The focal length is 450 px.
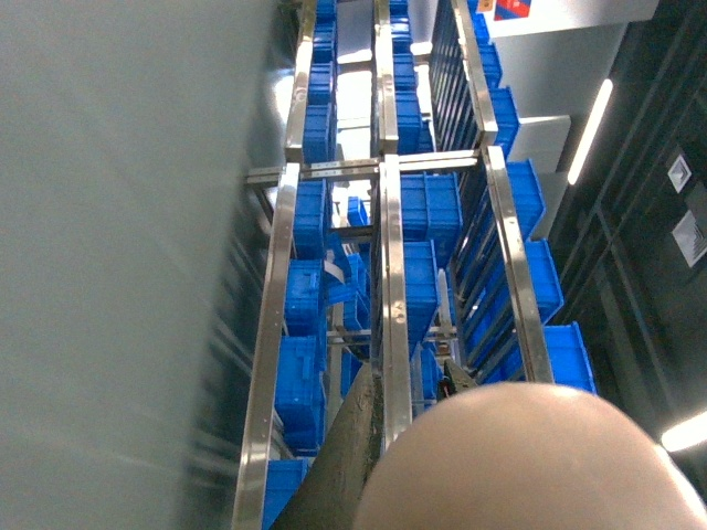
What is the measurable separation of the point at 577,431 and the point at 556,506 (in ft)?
0.041

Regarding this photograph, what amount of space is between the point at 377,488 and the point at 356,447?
1.0cm

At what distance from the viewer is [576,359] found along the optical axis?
1.649 metres

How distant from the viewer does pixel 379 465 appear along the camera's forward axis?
0.076 m

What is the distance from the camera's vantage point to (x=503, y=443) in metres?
0.068

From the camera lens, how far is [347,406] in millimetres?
88

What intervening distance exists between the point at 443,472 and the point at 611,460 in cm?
2.4

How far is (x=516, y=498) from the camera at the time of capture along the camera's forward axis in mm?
61

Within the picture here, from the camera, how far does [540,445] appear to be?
0.217ft

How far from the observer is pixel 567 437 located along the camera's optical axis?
0.219ft

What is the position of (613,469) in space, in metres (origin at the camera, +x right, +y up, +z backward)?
(0.035, -0.027, -0.062)

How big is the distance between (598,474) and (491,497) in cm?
1.5

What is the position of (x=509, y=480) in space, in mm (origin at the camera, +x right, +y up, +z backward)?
(21, -29, -63)

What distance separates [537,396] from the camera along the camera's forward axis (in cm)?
7.5

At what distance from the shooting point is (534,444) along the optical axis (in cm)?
6.6

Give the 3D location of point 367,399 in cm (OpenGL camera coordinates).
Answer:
(0.1, -2.5, -9.0)
